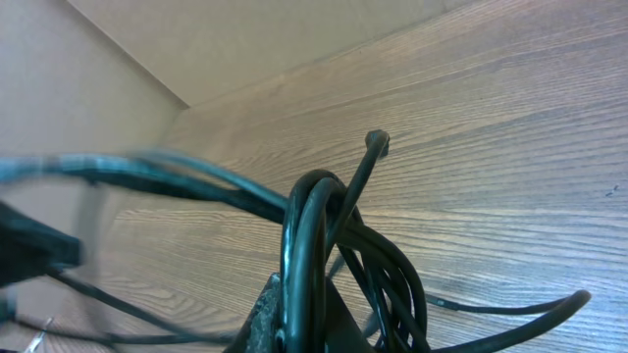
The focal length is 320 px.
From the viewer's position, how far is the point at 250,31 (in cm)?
70.4

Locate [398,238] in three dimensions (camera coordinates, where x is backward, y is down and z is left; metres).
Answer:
(-0.362, 0.073, -0.099)

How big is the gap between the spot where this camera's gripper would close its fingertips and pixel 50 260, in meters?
0.162

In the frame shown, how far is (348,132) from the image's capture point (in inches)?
20.14

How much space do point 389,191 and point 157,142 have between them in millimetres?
872

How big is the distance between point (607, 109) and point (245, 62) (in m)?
0.694

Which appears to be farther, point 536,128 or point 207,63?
point 207,63

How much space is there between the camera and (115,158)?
92.8 centimetres

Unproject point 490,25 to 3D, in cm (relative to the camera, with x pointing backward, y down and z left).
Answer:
(-45.9, -21.8, -26.0)

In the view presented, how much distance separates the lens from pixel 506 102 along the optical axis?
0.377 metres

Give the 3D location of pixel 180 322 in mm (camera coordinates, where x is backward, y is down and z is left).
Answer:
(-500, 233, 208)

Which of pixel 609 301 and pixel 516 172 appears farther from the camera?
pixel 516 172

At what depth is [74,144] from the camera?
85.0cm

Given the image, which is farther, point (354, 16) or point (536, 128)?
point (354, 16)

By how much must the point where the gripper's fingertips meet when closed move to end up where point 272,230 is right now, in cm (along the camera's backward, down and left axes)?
(-39.5, 5.1, 6.0)

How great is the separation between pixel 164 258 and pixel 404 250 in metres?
0.489

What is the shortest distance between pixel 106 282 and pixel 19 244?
66.1 cm

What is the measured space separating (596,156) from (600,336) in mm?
158

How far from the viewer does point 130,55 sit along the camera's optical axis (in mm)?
927

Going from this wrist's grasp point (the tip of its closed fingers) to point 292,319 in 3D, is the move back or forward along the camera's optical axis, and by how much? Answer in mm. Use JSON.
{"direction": "back", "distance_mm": 27}

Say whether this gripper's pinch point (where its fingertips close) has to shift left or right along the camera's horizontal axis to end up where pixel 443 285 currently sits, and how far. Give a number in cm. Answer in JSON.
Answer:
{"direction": "right", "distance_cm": 12.8}

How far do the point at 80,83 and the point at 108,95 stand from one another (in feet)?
0.232

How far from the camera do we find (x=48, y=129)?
80.7cm

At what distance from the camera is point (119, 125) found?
942 mm

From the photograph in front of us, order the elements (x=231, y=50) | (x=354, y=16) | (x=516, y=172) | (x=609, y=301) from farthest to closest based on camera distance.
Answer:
(x=231, y=50), (x=354, y=16), (x=516, y=172), (x=609, y=301)

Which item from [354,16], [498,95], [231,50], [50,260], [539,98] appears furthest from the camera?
[231,50]

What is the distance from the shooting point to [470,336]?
274 mm
